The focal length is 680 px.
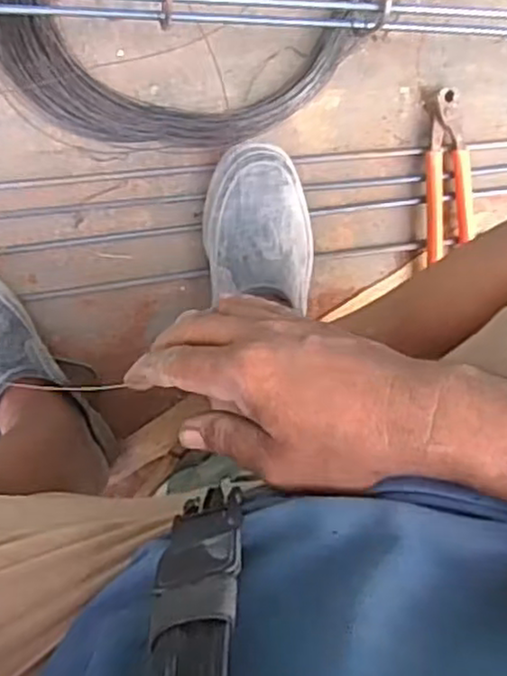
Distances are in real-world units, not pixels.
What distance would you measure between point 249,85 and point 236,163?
11.5 centimetres

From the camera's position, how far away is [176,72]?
0.701m

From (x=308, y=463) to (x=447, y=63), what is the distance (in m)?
0.558

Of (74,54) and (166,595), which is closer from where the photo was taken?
(166,595)

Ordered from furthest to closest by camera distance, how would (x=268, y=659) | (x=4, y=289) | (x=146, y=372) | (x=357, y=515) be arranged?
(x=4, y=289) → (x=146, y=372) → (x=357, y=515) → (x=268, y=659)

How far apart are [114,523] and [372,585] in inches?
6.25

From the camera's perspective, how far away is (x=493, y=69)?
2.438 feet

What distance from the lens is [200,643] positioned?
0.865 ft

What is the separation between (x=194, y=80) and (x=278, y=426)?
484 mm

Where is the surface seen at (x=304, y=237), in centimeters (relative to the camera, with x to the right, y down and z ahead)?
(5.1, -10.4, 69.7)

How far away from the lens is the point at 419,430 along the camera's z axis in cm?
33.4

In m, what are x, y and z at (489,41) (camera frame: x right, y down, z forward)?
(0.258, -0.326, 0.736)

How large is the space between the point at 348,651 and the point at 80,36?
629mm

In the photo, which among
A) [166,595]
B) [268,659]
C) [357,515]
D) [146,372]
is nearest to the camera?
[268,659]

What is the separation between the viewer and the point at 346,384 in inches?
13.56

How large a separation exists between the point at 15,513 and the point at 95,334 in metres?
0.361

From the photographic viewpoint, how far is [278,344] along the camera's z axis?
357 millimetres

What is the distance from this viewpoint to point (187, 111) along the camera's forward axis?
707 millimetres

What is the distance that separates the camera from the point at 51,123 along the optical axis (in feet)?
2.266

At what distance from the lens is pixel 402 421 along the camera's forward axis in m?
0.336

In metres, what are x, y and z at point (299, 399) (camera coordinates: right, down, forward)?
(0.021, 0.028, 0.342)

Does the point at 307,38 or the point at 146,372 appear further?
the point at 307,38

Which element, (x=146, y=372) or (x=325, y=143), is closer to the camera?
(x=146, y=372)
